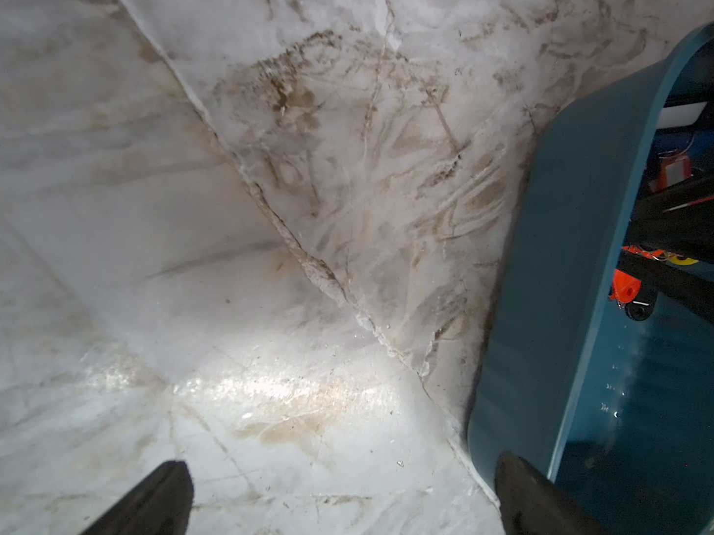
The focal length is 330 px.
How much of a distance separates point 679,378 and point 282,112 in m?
0.293

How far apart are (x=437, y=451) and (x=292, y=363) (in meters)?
0.110

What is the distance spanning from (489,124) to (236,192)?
13.4cm

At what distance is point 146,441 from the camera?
0.139m

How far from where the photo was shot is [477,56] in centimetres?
17.4

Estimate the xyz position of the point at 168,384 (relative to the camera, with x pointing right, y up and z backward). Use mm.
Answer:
(-83, -49, -140)

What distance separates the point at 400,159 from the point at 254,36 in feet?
0.257

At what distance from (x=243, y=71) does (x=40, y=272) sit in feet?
0.348

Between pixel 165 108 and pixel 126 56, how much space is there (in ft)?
0.063

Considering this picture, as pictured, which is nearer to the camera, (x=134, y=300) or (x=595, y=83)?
(x=134, y=300)

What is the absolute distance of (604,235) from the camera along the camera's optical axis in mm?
136

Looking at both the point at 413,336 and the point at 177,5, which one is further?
the point at 413,336

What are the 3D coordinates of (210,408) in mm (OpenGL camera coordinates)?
(-68, -62, -147)

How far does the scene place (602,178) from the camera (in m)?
0.143

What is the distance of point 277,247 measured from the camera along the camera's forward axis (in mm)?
150

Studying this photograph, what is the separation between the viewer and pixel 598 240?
139 millimetres

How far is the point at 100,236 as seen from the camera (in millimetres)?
125

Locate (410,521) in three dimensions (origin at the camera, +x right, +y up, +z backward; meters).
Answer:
(0.033, -0.148, -0.199)

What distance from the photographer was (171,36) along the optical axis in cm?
12.6

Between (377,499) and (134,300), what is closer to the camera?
(134,300)

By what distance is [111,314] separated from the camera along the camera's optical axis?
12.9 centimetres
